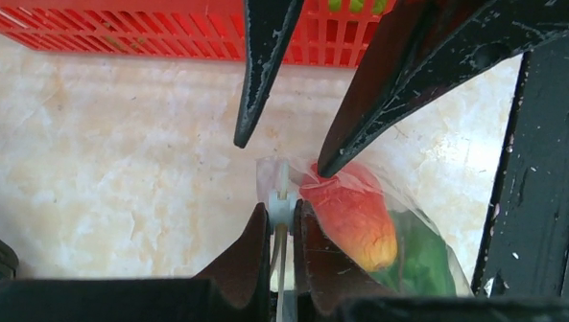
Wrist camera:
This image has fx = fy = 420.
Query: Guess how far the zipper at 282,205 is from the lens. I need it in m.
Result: 0.135
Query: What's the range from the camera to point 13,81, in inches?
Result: 18.0
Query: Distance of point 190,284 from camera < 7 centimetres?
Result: yep
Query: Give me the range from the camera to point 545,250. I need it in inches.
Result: 13.6
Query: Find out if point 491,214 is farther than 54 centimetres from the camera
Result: nope
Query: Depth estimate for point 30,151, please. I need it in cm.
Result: 43.4
